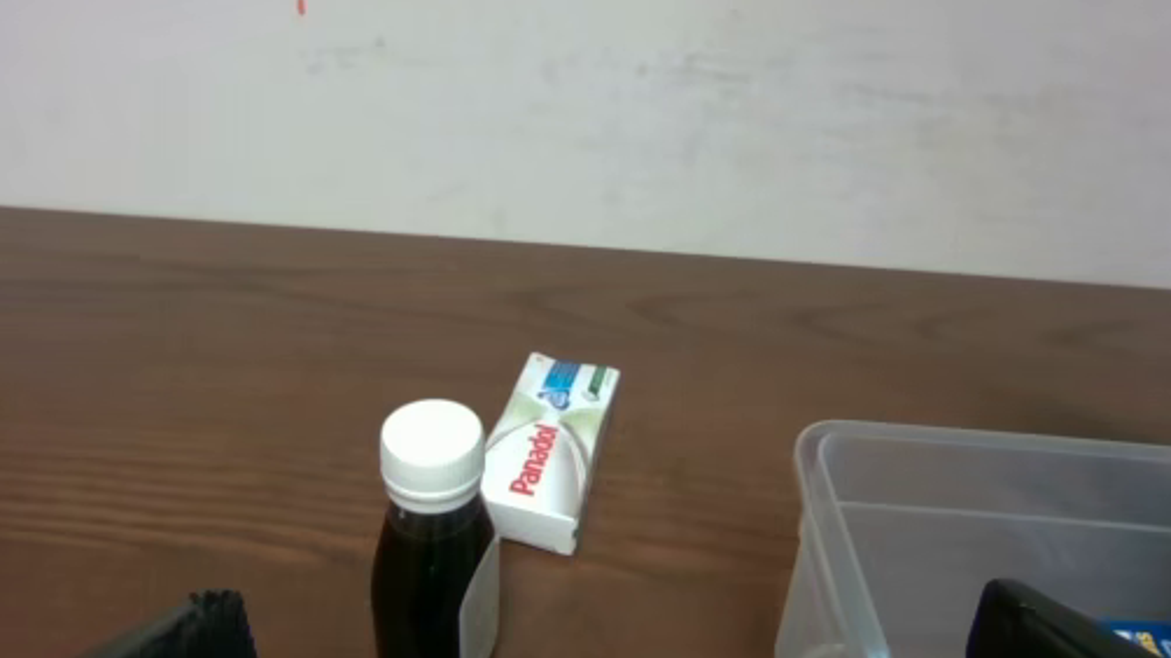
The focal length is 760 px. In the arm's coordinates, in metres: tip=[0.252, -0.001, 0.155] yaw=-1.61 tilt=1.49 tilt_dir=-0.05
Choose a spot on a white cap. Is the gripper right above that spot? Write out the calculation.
White cap: at (430, 432)
Where the gripper would land: below the picture
Gap right in the picture ≈ -0.040 m
Gap up in the picture ≈ 0.113 m
Picture right, in the arm's axes = (cos(yaw), sin(yaw)) = (cos(-1.61), sin(-1.61)) = (-0.039, -0.999)
Picture up, in the arm's axes = (-sin(yaw), cos(yaw)) = (0.999, -0.039)
Move = gap right × picture right + gap up × picture up = -0.040 × (-0.039, -0.999) + 0.113 × (0.999, -0.039) = (0.114, 0.036) m
New position = tip + move = (0.252, -0.001) + (0.114, 0.036) = (0.366, 0.035) m
Distance to move = √(0.114² + 0.036²) = 0.120 m
Lined up (within 0.02 m)? 0.120 ≥ 0.02, so no
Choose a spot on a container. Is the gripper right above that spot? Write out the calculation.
Container: at (1139, 528)
Where the gripper would land: below the picture
Gap right in the picture ≈ 0.201 m
Gap up in the picture ≈ 0.130 m
Picture right, in the arm's axes = (cos(yaw), sin(yaw)) = (cos(-1.61), sin(-1.61)) = (-0.039, -0.999)
Picture up, in the arm's axes = (-sin(yaw), cos(yaw)) = (0.999, -0.039)
Move = gap right × picture right + gap up × picture up = 0.201 × (-0.039, -0.999) + 0.130 × (0.999, -0.039) = (0.122, -0.206) m
New position = tip + move = (0.252, -0.001) + (0.122, -0.206) = (0.374, -0.207) m
Distance to move = √(0.122² + (-0.206)²) = 0.239 m
Lined up (within 0.02 m)? 0.239 ≥ 0.02, so no
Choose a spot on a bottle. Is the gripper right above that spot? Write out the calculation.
Bottle: at (435, 575)
Where the gripper would land: below the picture
Gap right in the picture ≈ -0.037 m
Gap up in the picture ≈ 0.095 m
Picture right, in the arm's axes = (cos(yaw), sin(yaw)) = (cos(-1.61), sin(-1.61)) = (-0.039, -0.999)
Picture up, in the arm's axes = (-sin(yaw), cos(yaw)) = (0.999, -0.039)
Move = gap right × picture right + gap up × picture up = -0.037 × (-0.039, -0.999) + 0.095 × (0.999, -0.039) = (0.096, 0.033) m
New position = tip + move = (0.252, -0.001) + (0.096, 0.033) = (0.348, 0.032) m
Distance to move = √(0.096² + 0.033²) = 0.102 m
Lined up (within 0.02 m)? 0.102 ≥ 0.02, so no
